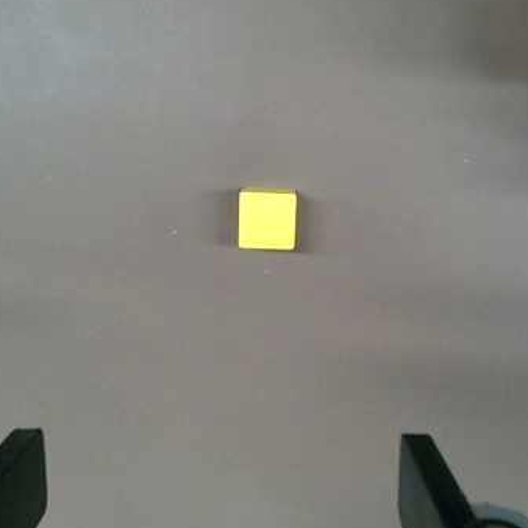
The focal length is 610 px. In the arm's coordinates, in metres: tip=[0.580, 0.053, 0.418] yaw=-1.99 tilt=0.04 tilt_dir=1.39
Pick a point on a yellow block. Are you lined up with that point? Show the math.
Yellow block: at (266, 210)
Spot straight below the gripper: (266, 243)
Error right in the picture ≈ 0.000 m
Error up in the picture ≈ 0.030 m
Picture right, in the arm's axes = (cos(yaw), sin(yaw)) = (cos(-1.99), sin(-1.99)) = (-0.407, -0.913)
Picture up, in the arm's axes = (-sin(yaw), cos(yaw)) = (0.913, -0.407)
Move = error right · picture right + error up · picture up = 0.000 · (-0.407, -0.913) + 0.030 · (0.913, -0.407) = (0.027, -0.012) m
New position = tip + move = (0.580, 0.053) + (0.027, -0.012) = (0.607, 0.041) m
Length of the move = √(0.027² + (-0.012)²) = 0.030 m
Lined up (within 0.02 m)? 0.030 ≥ 0.02, so no
